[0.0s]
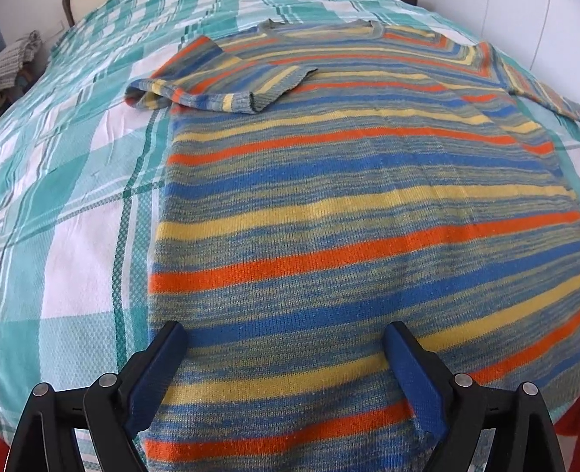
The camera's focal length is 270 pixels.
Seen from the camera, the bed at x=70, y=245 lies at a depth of 14.1 cm.
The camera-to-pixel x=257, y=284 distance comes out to 11.6 cm.
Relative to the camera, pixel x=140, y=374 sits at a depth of 6.6 cm.
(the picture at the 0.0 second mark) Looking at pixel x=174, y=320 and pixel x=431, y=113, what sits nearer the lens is pixel x=174, y=320.
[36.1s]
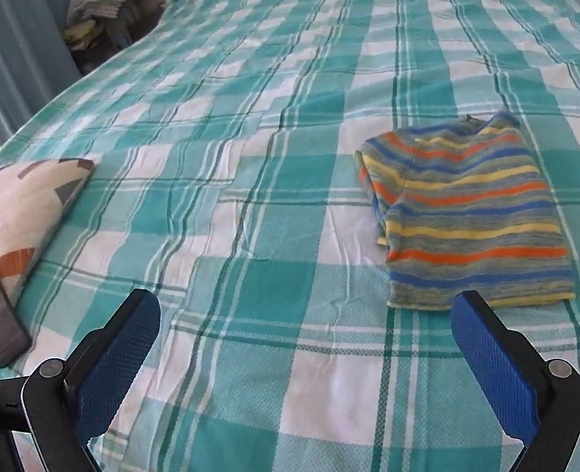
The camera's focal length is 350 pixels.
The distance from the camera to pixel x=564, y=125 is 36.3 cm.
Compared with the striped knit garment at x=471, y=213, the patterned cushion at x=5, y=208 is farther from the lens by 15.9 cm.
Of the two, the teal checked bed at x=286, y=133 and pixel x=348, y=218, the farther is the teal checked bed at x=286, y=133.
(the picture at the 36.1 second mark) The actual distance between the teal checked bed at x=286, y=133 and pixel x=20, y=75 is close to 173.0 cm.
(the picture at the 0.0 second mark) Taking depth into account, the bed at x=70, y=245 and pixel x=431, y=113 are 29.6 cm apart.
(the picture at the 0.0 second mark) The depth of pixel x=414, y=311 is 10.4 cm.
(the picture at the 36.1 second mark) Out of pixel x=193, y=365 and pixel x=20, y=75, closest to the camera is pixel x=193, y=365.
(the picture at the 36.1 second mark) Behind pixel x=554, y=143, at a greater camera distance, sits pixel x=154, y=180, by 13.7 cm.
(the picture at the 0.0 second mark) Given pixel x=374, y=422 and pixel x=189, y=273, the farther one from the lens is pixel x=189, y=273.
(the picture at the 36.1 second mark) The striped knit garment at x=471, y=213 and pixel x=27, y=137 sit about 110.2 cm from each other.
